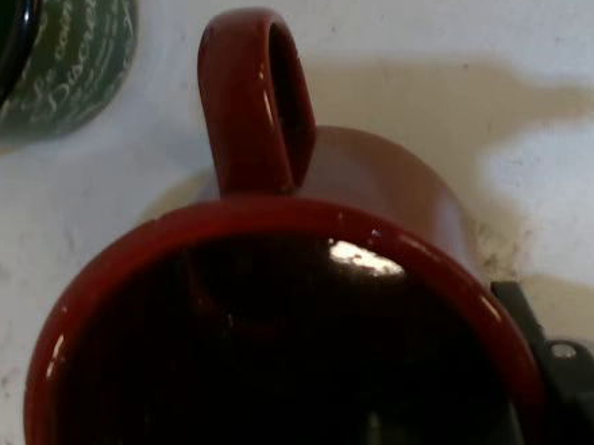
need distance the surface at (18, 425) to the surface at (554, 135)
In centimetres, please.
19.5 cm
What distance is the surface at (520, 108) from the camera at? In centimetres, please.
23.7 cm
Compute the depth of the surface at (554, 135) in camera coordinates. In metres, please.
0.236 m
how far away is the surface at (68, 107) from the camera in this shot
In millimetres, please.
230 mm
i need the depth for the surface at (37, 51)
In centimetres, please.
19.1 cm
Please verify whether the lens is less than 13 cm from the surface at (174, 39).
no
